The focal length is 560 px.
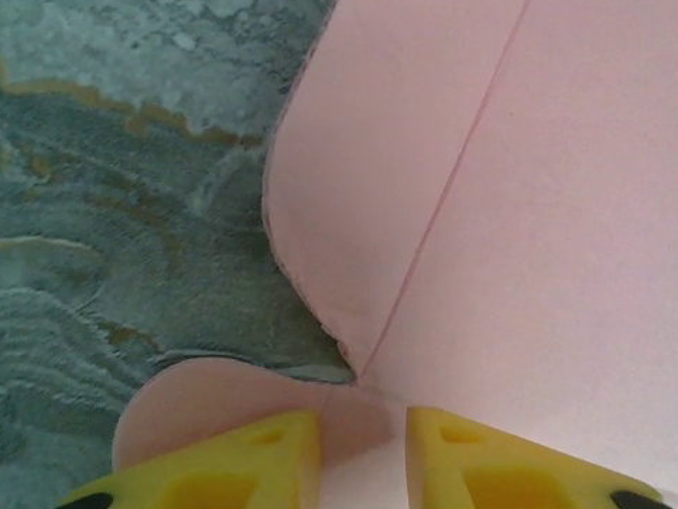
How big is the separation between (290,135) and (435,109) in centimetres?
2.6

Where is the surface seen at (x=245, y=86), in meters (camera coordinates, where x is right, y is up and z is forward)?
(-0.014, 0.025, 0.083)

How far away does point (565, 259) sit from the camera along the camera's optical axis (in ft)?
0.355

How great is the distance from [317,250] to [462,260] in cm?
2.8

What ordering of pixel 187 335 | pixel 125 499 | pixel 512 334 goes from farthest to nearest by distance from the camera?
pixel 512 334 > pixel 187 335 > pixel 125 499

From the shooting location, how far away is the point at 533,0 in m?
0.097

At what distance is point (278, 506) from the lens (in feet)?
0.204

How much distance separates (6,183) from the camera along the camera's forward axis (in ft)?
0.246

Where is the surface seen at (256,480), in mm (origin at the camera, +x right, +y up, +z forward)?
(-10, -28, 70)

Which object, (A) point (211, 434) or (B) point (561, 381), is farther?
(B) point (561, 381)

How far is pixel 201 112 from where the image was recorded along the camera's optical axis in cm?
8.2

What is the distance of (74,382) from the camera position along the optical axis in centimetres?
8.2

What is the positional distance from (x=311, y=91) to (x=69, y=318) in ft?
0.162

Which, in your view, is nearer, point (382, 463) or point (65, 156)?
point (65, 156)

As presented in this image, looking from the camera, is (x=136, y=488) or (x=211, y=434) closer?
(x=136, y=488)

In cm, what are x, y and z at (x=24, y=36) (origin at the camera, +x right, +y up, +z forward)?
(-4.2, 2.9, 7.3)

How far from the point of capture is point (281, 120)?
0.086m

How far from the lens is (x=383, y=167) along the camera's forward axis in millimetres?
93

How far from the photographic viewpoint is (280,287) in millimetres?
90

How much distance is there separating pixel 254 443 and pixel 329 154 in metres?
0.045

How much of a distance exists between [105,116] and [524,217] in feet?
0.242

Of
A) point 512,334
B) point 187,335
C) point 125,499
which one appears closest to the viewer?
point 125,499
